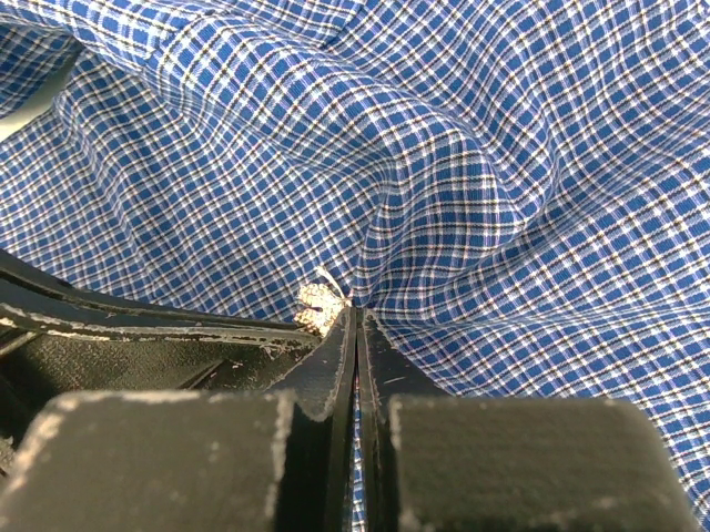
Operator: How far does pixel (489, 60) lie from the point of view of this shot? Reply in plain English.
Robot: The range from the camera to pixel (489, 60) is 13.9 cm.
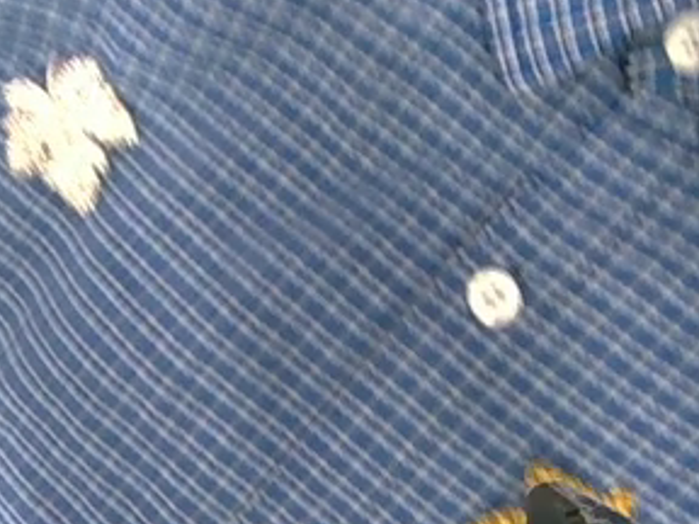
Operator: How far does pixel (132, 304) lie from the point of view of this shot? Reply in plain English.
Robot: The range from the camera to pixel (132, 304) is 26.3 cm.
